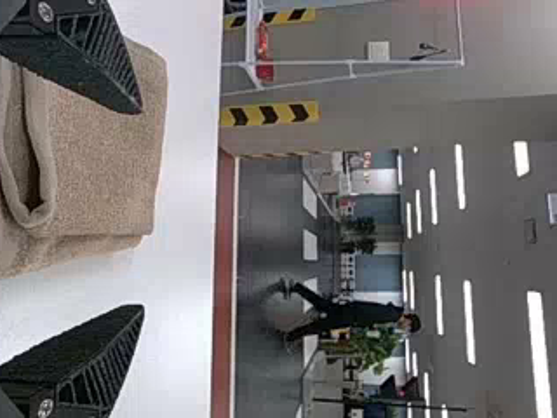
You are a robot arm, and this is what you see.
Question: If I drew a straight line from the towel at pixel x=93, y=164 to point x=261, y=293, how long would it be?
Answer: 3.81 m

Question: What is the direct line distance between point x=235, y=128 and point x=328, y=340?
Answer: 7.02 m

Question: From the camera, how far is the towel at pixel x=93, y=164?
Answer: 0.30 m

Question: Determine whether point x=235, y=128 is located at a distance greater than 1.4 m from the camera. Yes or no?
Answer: yes

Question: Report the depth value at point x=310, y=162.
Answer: 6.87 m

